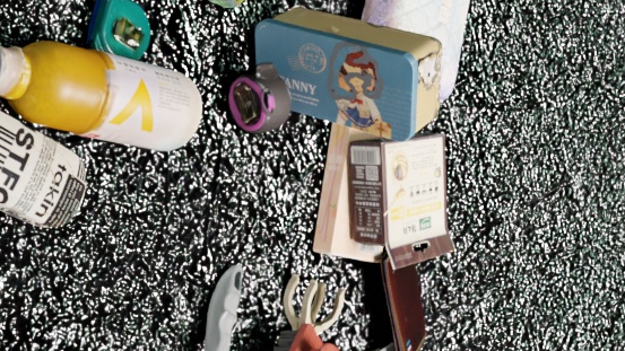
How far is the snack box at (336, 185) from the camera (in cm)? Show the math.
Edge pixels: (366, 133), (347, 259)
Physical size ≈ 13.2 cm
Size in pixels = √((366 - 347)² + (259 - 133)²) = 127 px
Focal length ≈ 1040 px
Distance = focal length × physical size / size in pixels = 1040 × 13.2 / 127 = 108.1 cm
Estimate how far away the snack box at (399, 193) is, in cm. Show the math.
Edge pixels: (399, 141), (399, 268)
Physical size ≈ 13.0 cm
Size in pixels = 268 - 141 = 127 px
Distance = focal length × physical size / size in pixels = 1040 × 13.0 / 127 = 106.5 cm
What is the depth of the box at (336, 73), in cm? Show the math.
Edge pixels: (254, 50), (439, 94)
Physical size ≈ 17.4 cm
Size in pixels = √((439 - 254)² + (94 - 50)²) = 190 px
Distance = focal length × physical size / size in pixels = 1040 × 17.4 / 190 = 95.2 cm
